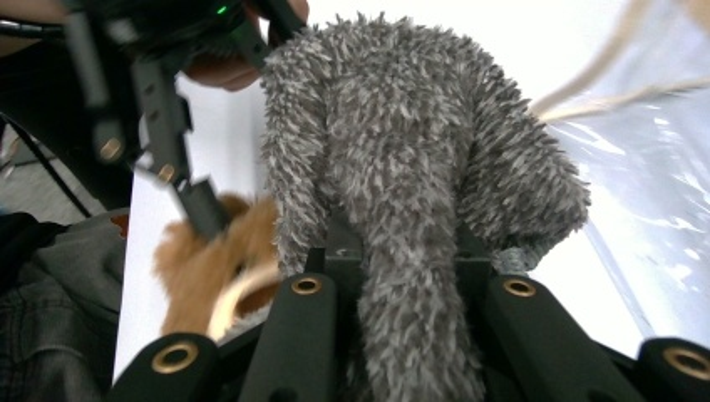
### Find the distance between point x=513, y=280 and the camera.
0.072 m

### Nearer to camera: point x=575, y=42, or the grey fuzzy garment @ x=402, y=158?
the grey fuzzy garment @ x=402, y=158

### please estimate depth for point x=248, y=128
0.296 m

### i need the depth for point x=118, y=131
0.143 m

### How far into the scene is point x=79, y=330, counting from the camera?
0.287 m

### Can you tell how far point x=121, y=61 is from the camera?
0.145 m

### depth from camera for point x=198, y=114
0.306 m

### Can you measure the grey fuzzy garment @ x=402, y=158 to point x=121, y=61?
0.132 m

